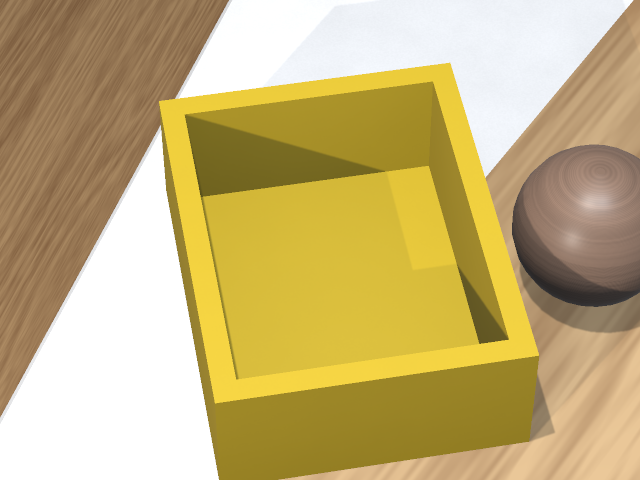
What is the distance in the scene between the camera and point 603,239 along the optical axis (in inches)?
29.21

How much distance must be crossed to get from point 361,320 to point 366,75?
8.5 centimetres

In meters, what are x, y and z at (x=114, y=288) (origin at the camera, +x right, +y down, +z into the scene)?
(-0.071, 0.017, 0.788)

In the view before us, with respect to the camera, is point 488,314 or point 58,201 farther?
point 58,201

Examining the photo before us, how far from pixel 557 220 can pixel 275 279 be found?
10.3 centimetres

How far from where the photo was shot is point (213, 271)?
2.401ft

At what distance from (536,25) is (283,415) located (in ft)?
0.759

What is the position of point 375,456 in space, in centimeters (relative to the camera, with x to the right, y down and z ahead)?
(1.8, 7.0, 73.6)

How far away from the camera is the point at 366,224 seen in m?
0.802

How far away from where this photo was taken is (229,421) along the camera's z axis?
2.319 ft

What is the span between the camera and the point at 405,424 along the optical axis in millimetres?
725

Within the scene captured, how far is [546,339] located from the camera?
2.534ft

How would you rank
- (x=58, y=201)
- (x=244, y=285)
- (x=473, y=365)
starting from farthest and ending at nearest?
1. (x=58, y=201)
2. (x=244, y=285)
3. (x=473, y=365)

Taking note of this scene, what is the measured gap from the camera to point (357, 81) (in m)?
0.786

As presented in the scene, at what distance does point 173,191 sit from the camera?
767 mm

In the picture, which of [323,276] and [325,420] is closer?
[325,420]

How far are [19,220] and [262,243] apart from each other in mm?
1148
